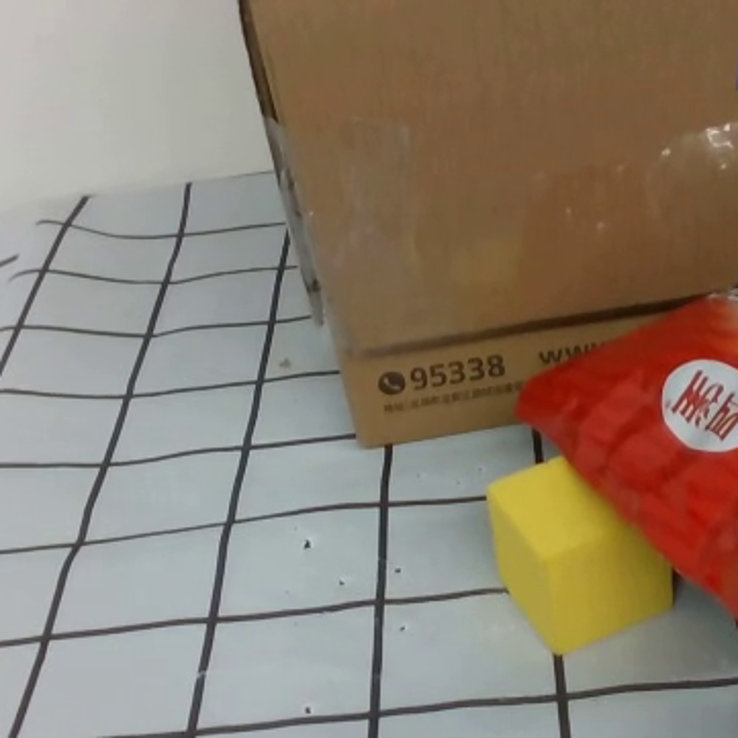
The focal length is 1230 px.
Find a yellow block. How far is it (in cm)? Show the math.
Pixel: (575, 555)
Edge pixels: (539, 464), (613, 635)
Span in the image = √((613 - 539)² + (635 - 464)²) = 186 px
True span ≈ 5.0 cm
Distance from the camera = focal length · true span / span in the image = 1230 · 5.0 / 186 = 33.1 cm
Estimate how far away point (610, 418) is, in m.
0.306
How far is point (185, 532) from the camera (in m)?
0.400
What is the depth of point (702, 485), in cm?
27.2
